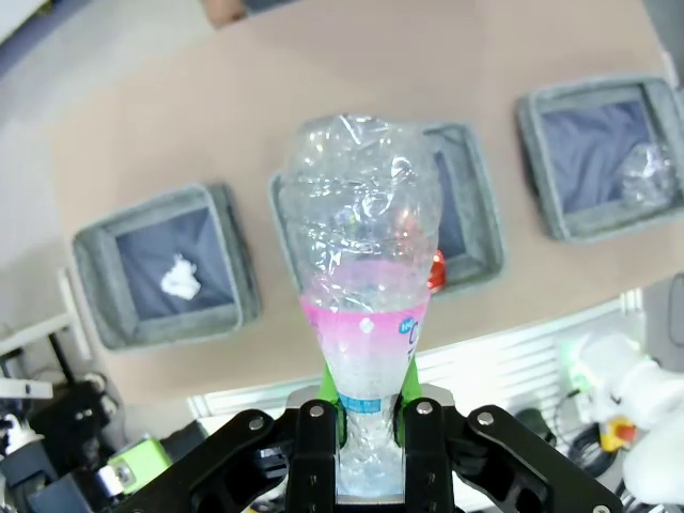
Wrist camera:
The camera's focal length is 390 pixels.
the spot at [224, 372] depth estimate (centimetres)	64.8
the spot at [56, 108] depth estimate (centimetres)	148.3
the spot at [430, 18] depth estimate (centimetres)	51.0
the spot at [294, 357] depth estimate (centimetres)	62.8
